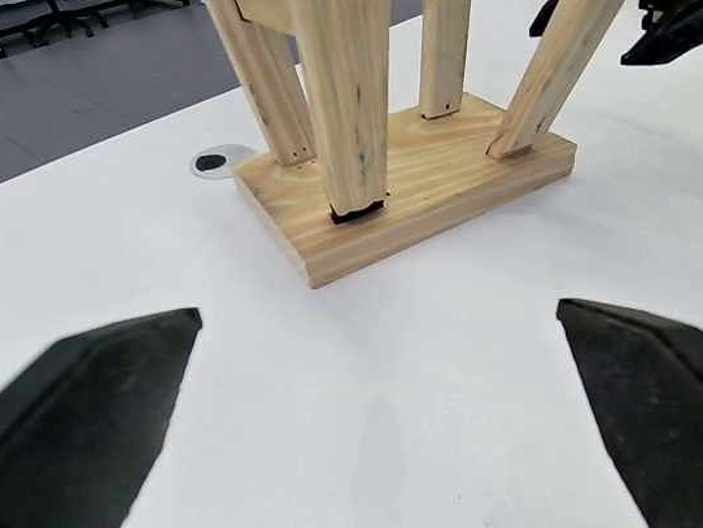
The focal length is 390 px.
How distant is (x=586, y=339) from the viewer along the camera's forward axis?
84mm

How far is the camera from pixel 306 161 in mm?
318

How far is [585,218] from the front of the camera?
0.292 metres

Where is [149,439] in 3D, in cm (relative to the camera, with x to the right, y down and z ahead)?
(-3.9, 3.4, 7.5)

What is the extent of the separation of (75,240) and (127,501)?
296 millimetres

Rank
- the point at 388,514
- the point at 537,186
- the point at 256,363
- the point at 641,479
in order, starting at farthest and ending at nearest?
the point at 537,186
the point at 256,363
the point at 388,514
the point at 641,479

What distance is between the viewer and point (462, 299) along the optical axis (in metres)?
0.240

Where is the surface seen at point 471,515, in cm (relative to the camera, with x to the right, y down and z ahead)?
(5.0, 10.4, 15.3)

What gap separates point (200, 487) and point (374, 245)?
0.539ft

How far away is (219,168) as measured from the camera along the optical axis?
37.0cm

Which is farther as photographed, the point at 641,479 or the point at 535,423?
the point at 535,423

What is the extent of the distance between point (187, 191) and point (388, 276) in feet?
0.654

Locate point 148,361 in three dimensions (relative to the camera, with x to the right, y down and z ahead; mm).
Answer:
(-39, 19, 76)

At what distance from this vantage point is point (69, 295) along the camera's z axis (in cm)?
26.2

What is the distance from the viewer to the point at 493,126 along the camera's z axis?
0.338 meters

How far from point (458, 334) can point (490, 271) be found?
0.190 ft

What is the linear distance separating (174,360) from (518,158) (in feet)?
0.945

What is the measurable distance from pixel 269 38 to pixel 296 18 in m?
0.092

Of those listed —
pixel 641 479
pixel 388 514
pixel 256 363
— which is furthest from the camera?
pixel 256 363

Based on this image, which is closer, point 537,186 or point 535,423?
point 535,423

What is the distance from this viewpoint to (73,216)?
1.072 ft

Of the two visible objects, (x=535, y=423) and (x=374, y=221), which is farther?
(x=374, y=221)

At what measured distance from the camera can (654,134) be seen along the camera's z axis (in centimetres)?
37.4
